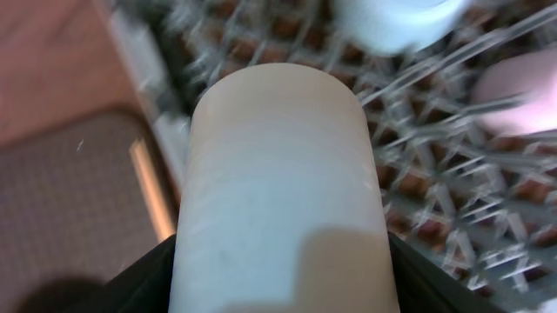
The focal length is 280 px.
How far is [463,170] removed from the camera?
292 mm

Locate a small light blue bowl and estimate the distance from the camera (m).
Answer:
(396, 18), 0.222 m

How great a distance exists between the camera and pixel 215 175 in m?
0.078

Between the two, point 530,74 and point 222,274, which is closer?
point 222,274

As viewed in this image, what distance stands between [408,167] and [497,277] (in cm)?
14.6

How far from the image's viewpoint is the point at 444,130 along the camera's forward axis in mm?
294

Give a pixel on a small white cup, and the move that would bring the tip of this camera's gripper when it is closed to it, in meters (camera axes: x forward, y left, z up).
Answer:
(278,191), offset (-0.024, -0.001, 0.026)

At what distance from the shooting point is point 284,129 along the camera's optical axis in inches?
3.11

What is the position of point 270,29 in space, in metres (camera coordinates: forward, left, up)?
(0.311, 0.006, 0.140)

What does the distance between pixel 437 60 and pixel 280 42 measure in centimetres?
16.5

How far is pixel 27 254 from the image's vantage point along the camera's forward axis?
1.156ft

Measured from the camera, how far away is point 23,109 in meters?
0.349

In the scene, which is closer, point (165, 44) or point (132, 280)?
point (132, 280)

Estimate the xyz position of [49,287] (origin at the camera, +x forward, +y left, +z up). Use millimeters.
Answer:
(351, 285, -166)

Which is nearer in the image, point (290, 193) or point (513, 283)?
point (290, 193)

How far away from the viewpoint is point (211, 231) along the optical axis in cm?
7.1

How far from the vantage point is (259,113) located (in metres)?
0.082

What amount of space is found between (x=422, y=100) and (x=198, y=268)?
29.9 centimetres
